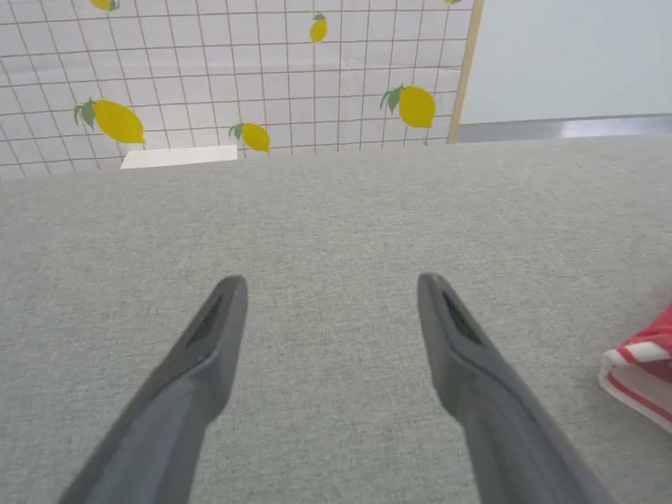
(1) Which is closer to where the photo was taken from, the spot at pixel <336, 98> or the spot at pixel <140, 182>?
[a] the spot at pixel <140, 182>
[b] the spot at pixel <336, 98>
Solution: a
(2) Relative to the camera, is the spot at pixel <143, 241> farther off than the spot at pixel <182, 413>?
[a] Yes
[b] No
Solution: a
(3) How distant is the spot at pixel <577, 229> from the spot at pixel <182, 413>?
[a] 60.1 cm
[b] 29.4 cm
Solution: b
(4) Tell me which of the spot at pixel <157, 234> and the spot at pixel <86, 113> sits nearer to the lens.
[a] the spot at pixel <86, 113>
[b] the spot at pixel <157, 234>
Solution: b
